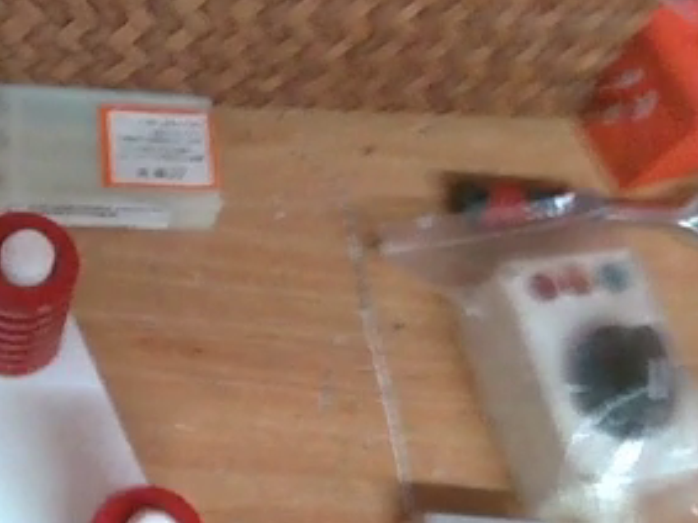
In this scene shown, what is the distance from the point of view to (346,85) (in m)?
0.368

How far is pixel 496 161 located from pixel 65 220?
0.611 feet

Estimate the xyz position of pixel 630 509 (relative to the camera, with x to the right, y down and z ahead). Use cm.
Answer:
(9.4, 8.4, 33.8)

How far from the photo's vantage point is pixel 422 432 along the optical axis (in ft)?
1.133

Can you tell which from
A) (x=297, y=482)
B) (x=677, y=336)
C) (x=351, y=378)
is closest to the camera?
(x=297, y=482)

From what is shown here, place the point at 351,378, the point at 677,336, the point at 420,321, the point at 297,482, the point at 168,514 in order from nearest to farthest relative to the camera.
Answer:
the point at 168,514
the point at 297,482
the point at 351,378
the point at 420,321
the point at 677,336

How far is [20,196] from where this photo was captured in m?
0.311

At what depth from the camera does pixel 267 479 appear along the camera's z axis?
316mm

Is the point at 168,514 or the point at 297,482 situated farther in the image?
the point at 297,482

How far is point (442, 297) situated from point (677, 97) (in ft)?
0.404

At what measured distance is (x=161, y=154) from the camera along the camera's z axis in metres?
0.337

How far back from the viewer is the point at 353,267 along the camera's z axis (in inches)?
14.43

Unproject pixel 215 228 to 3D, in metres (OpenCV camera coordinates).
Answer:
(-0.050, -0.012, 0.353)

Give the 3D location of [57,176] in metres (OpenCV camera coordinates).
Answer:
(-0.099, -0.029, 0.319)

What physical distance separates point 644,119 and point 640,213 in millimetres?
40

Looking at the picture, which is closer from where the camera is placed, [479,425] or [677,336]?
[479,425]

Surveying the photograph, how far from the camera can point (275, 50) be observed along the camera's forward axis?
342 mm

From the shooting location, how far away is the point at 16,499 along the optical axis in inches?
10.60

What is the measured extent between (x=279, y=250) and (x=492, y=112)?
0.362ft

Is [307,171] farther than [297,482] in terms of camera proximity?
Yes

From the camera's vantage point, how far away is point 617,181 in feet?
1.413

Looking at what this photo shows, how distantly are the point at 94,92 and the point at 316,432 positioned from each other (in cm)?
14.4

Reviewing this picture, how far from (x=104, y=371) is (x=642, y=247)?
237mm
